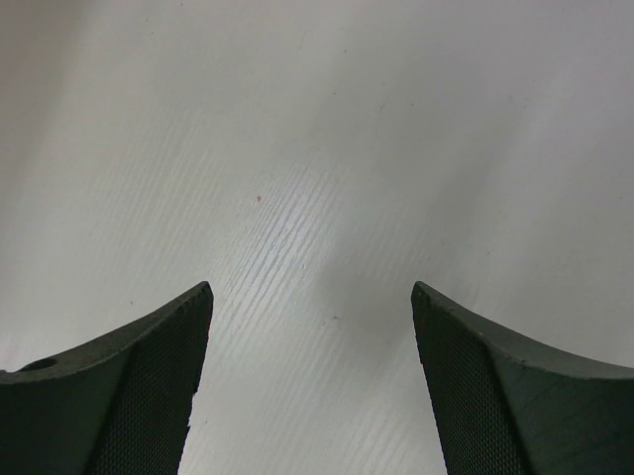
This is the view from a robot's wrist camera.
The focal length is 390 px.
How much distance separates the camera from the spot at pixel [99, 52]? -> 25.8 cm
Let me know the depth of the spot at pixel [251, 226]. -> 23.2 cm
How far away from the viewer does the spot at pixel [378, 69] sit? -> 21.6 cm
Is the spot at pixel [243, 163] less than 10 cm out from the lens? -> Nope
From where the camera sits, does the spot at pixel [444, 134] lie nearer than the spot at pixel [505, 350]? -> Nope
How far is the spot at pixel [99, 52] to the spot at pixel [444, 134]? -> 23.1 cm
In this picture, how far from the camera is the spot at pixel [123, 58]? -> 25.4 cm
